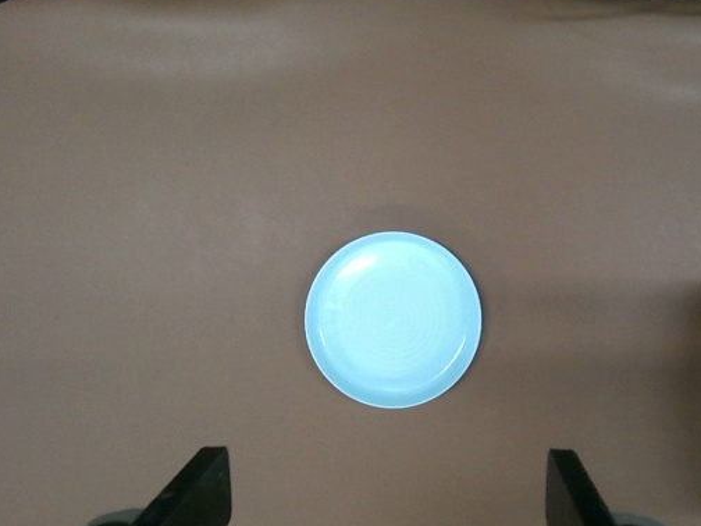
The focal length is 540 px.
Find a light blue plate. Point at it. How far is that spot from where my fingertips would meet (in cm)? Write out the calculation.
Where the fingertips would meet: at (387, 480), depth ≈ 16.4 cm
Light blue plate: at (394, 312), depth ≈ 57.8 cm
Forward = object depth - fingertip depth = 57.8 - 16.4 = 41.4 cm
Right of the fingertips ≈ -1.9 cm
Down from the fingertips ≈ -2.3 cm
Straight-line distance = √(forward² + right² + down²) = √(41.4² + (-1.9)² + (-2.3)²) = 41.5 cm
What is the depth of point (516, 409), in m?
0.585
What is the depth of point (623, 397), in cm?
58.5
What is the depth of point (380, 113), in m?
0.582
